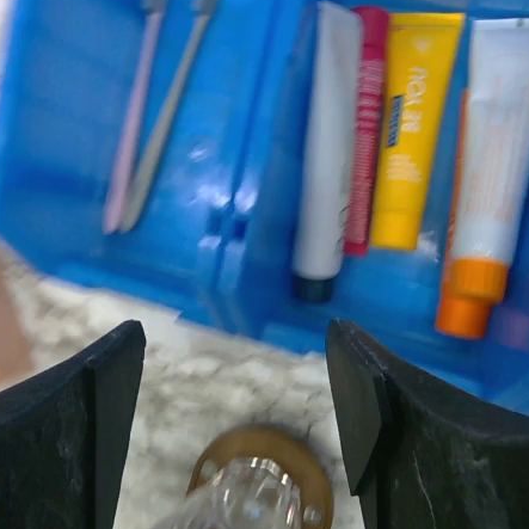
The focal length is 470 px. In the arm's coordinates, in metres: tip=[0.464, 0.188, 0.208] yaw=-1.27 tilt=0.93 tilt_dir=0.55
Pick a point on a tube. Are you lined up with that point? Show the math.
Tube: at (515, 53)
Where the gripper would land if lowered vertically: (316, 301)
Offset right in the picture ≈ 0.114 m
Offset up in the picture ≈ 0.143 m
Picture right, in the arm's axes = (cos(yaw), sin(yaw)) = (cos(-1.27), sin(-1.27)) = (0.296, -0.955)
Picture up, in the arm's axes = (-sin(yaw), cos(yaw)) = (0.955, 0.296)
Move = offset right × picture right + offset up × picture up = 0.114 × (0.296, -0.955) + 0.143 × (0.955, 0.296) = (0.170, -0.067) m
Target = tip + move = (0.464, 0.188) + (0.170, -0.067) = (0.634, 0.121) m
Distance to move = √(0.170² + (-0.067)²) = 0.183 m
Lined up (within 0.02 m)? 0.183 ≥ 0.02, so no
